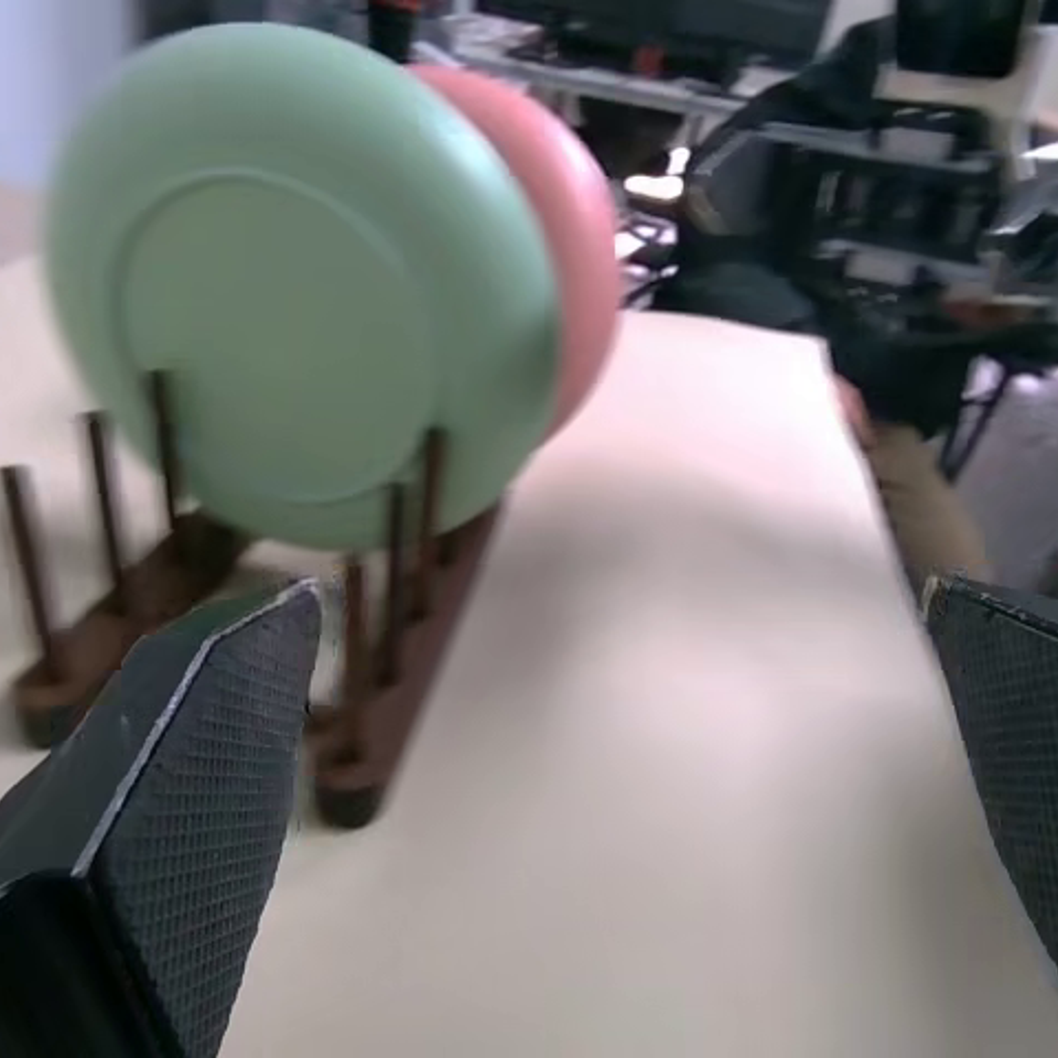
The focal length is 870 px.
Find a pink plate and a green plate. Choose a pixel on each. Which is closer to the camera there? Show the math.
Pink plate: pixel (556, 170), depth ≈ 32.1 cm
Green plate: pixel (283, 230), depth ≈ 25.7 cm
Comparison: 25.7 < 32.1
Answer: green plate
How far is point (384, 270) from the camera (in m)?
0.259
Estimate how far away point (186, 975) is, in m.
0.066
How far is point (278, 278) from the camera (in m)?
0.266
